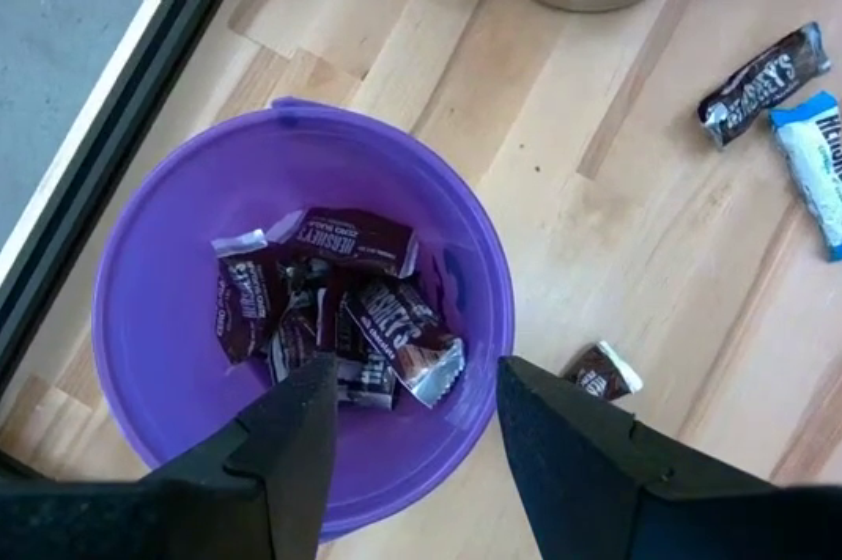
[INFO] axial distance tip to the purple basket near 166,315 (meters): 0.10
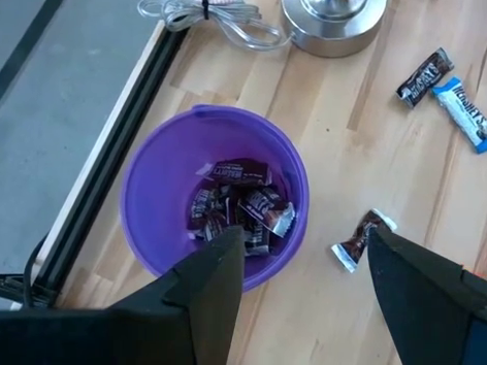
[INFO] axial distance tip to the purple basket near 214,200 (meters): 0.22
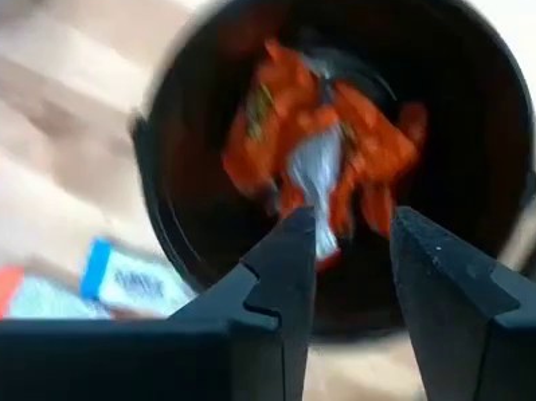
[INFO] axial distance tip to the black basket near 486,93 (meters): 0.09
